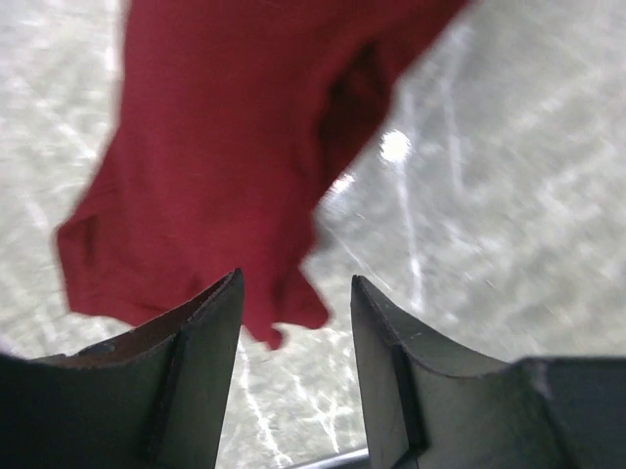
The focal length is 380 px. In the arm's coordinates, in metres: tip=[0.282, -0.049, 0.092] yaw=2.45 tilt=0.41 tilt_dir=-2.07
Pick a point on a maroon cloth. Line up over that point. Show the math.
Maroon cloth: at (225, 147)
Spot straight below the gripper: (314, 206)
Error right in the picture ≈ -0.046 m
Error up in the picture ≈ 0.035 m
Picture right, in the arm's axes = (cos(yaw), sin(yaw)) = (cos(2.45), sin(2.45)) = (-0.770, 0.638)
Picture up, in the arm's axes = (-sin(yaw), cos(yaw)) = (-0.638, -0.770)
Move = error right * picture right + error up * picture up = -0.046 * (-0.770, 0.638) + 0.035 * (-0.638, -0.770) = (0.013, -0.056) m
Goal = tip + move = (0.282, -0.049) + (0.013, -0.056) = (0.295, -0.105) m
Distance to move = sqrt(0.013^2 + (-0.056)^2) = 0.057 m
Lined up before moving (within 0.02 m)? 0.057 >= 0.02, so no
